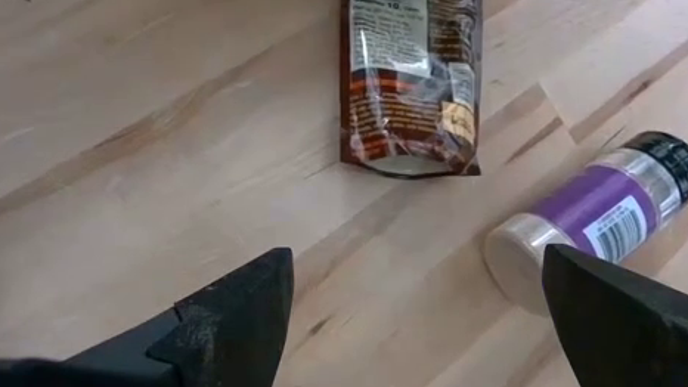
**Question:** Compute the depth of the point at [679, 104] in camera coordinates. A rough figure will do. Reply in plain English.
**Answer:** From the look of it, the point at [679, 104] is 291 millimeters from the camera.

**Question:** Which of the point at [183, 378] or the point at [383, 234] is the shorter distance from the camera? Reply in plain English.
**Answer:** Of the point at [183, 378] and the point at [383, 234], the one in front from the camera's view is the point at [183, 378].

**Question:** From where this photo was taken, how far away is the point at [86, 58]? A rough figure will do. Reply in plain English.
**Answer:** The point at [86, 58] has a depth from the camera of 205 millimeters.

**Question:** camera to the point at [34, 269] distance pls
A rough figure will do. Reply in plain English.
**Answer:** The picture puts the point at [34, 269] at a depth of 194 millimeters.

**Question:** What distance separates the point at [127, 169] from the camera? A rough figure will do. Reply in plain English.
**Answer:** The z-distance from the camera to the point at [127, 169] is 205 millimeters.

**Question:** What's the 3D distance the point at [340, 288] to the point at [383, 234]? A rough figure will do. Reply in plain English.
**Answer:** The direct distance between the point at [340, 288] and the point at [383, 234] works out to 33 millimeters.

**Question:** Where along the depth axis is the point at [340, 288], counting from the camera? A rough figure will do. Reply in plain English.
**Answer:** Measured from the camera, the point at [340, 288] is 224 millimeters away.

